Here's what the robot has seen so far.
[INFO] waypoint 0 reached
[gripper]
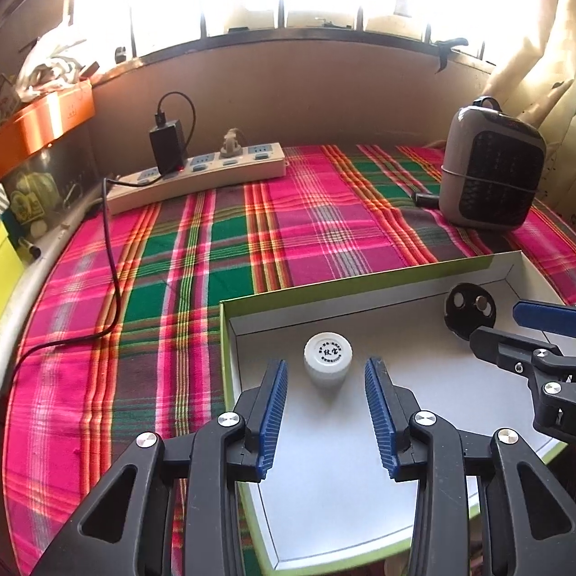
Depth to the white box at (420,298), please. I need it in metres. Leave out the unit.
0.199
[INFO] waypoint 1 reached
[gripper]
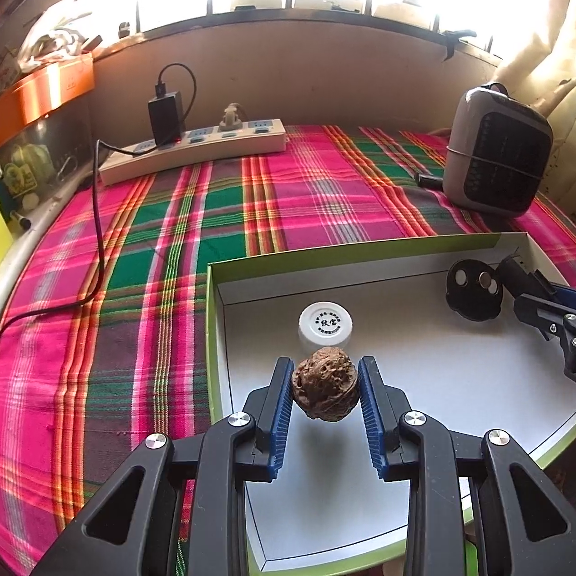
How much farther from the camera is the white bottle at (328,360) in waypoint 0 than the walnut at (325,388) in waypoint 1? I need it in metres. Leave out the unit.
0.050
